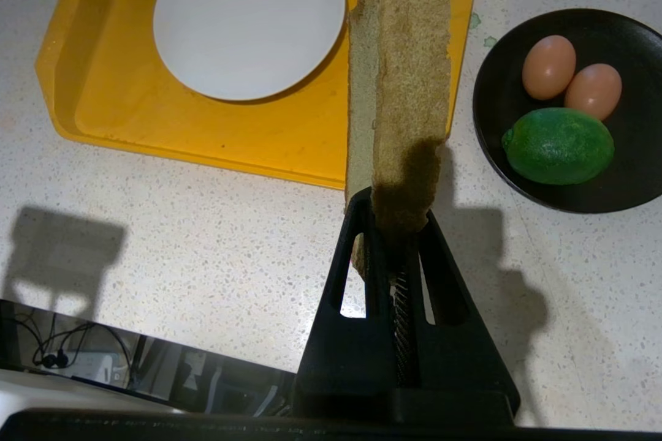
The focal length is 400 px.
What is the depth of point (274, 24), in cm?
41.5
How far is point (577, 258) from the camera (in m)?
0.357
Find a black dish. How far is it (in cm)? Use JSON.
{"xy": [656, 120], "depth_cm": 36.3}
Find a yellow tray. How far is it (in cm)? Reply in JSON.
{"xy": [122, 108], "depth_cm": 42.3}
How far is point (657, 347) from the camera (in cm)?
33.8
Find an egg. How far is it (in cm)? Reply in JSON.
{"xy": [550, 62], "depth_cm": 34.7}
